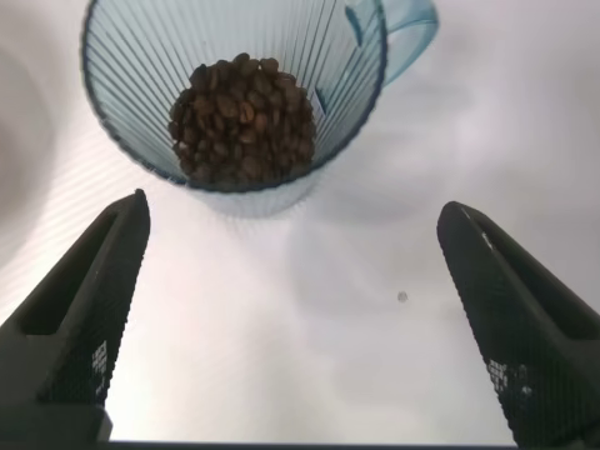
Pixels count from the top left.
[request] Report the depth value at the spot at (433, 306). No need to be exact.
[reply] about 20 cm
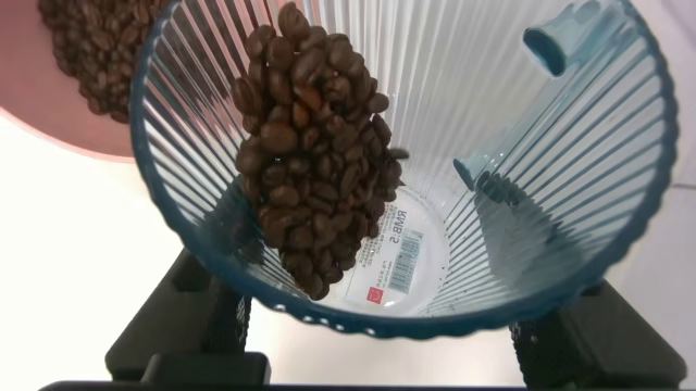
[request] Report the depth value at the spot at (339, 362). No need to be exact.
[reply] about 31 cm
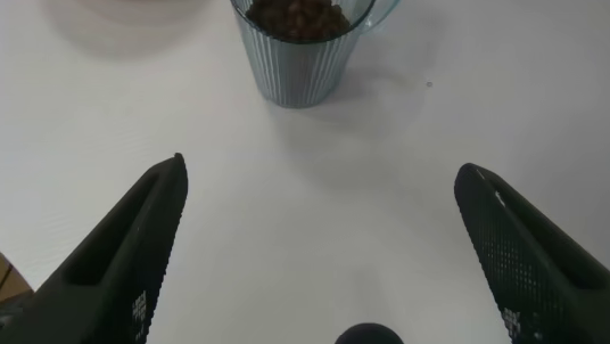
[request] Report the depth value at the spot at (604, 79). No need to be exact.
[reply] about 34 cm
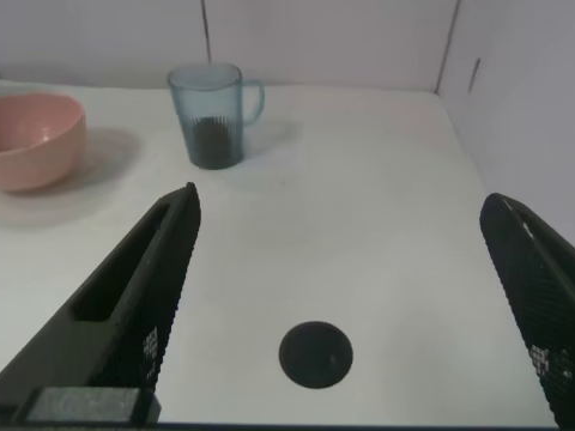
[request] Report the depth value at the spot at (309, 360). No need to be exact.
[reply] about 30 cm
